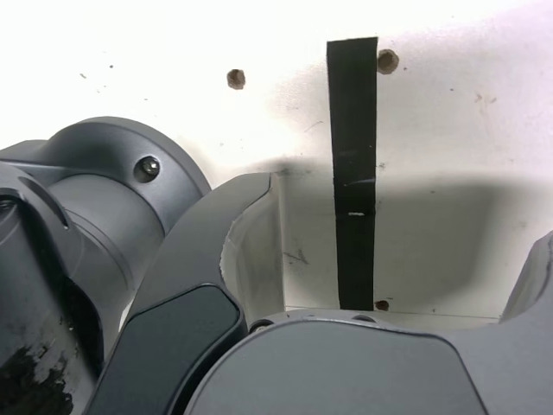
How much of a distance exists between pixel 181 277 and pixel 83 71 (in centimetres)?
13.7

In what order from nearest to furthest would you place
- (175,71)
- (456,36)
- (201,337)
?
(201,337) < (456,36) < (175,71)

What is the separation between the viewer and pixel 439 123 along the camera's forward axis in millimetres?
144

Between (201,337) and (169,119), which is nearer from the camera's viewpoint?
(201,337)

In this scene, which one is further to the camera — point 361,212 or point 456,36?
point 361,212

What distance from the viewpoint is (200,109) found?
160mm

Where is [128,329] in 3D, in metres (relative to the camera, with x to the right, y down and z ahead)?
(-0.029, 0.025, 0.067)

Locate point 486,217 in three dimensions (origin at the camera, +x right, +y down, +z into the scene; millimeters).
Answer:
(103, 5, 161)

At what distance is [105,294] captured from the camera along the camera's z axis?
5.08 inches

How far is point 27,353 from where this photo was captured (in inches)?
3.86

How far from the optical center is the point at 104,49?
0.154 meters

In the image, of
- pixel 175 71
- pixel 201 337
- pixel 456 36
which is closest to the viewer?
pixel 201 337

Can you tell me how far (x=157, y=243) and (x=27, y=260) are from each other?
0.236ft

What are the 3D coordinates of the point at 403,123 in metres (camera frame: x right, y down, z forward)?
(0.057, -0.037, 0.147)

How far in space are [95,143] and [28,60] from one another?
54 millimetres

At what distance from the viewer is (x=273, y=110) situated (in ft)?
0.506

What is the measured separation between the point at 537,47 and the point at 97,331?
0.645 feet

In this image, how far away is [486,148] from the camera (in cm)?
14.5

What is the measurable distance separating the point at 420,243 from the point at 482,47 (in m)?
0.093

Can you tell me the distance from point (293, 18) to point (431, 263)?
0.454 feet

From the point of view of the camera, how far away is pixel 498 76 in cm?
13.1

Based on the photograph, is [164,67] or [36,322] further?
[164,67]

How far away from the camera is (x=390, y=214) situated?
17.0 cm
